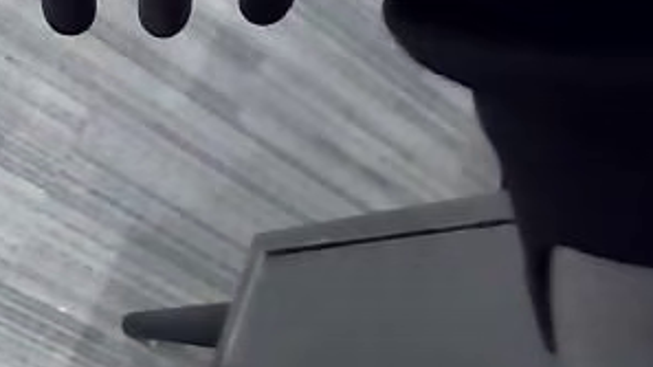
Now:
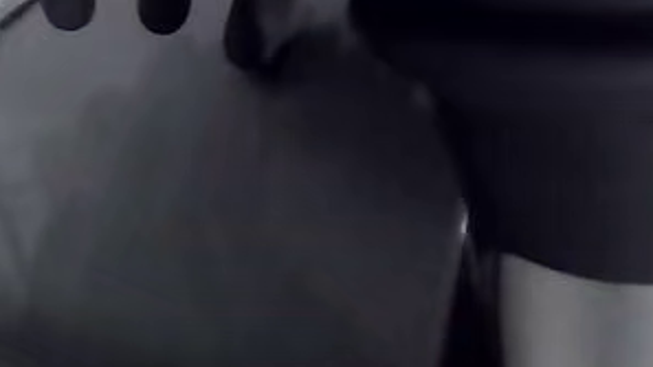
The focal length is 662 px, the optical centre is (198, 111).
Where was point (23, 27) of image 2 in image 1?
[304, 264]
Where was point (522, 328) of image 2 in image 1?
on the gripper
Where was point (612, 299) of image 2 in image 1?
on the gripper
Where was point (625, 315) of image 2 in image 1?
on the gripper
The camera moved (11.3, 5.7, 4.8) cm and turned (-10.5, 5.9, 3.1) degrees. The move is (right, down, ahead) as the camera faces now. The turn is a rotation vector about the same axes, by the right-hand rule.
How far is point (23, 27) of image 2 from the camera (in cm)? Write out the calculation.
Match in image 1: (304, 264)
Lens distortion: small
Corrected for the turn = (304, 264) rotated by (10.5, -5.9, -3.1) degrees = (238, 135)
Shift in x = 238 - 23 = 215 px
Pixels from centre = 238 - 198 = 40 px
Depth = (focal length × move right - pixels from centre × move ahead) / shift = (662 × 11.3 - 40 × 4.8) / 215 = (7480.6 - 192) / 215 = 7288.6 / 215 = 33.9 cm
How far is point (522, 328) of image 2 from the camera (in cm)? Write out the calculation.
Match in image 1: it moves with the camera, so can't triangulate
Estimated depth ≈ 7.3 cm
